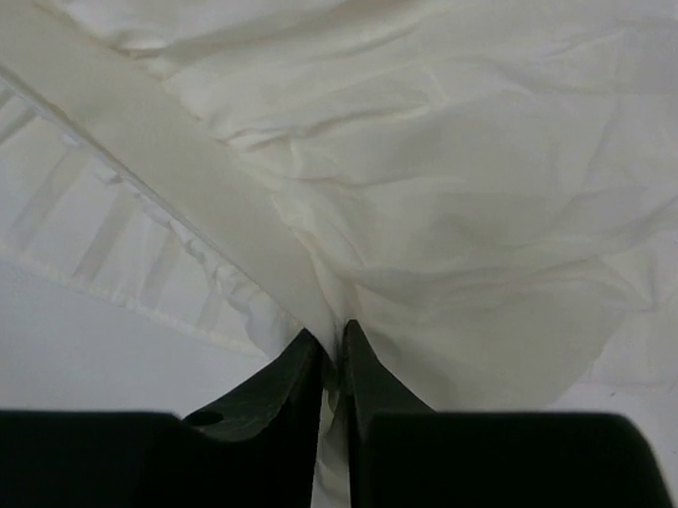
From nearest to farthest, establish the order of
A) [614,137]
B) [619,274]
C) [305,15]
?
[305,15]
[614,137]
[619,274]

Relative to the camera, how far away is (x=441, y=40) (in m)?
0.194

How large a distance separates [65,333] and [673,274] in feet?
1.021

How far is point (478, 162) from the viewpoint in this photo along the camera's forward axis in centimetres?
20.8

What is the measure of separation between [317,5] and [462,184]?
9.2 centimetres

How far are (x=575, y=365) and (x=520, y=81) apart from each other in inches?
5.66

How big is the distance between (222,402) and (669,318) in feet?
0.813

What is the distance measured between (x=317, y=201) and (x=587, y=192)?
121 mm

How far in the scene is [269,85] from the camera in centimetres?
19.6

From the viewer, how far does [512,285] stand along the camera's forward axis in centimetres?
23.0

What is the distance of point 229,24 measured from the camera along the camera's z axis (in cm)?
18.7

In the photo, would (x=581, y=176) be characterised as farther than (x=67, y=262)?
No

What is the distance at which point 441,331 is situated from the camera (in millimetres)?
235

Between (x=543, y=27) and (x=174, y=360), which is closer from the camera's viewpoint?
(x=543, y=27)

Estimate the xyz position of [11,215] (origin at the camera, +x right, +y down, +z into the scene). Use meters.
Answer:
(-0.154, -0.018, 0.231)

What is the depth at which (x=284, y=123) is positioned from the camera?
0.199m

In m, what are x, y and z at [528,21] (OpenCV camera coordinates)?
(0.076, -0.093, 0.192)

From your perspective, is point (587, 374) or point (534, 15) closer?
point (534, 15)

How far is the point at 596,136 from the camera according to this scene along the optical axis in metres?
0.208

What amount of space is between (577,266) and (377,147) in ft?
0.370

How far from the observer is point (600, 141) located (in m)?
0.208

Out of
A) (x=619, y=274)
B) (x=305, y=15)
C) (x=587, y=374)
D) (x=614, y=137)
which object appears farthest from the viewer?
(x=587, y=374)

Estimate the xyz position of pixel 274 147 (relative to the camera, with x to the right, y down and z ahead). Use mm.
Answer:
(-27, -44, 203)
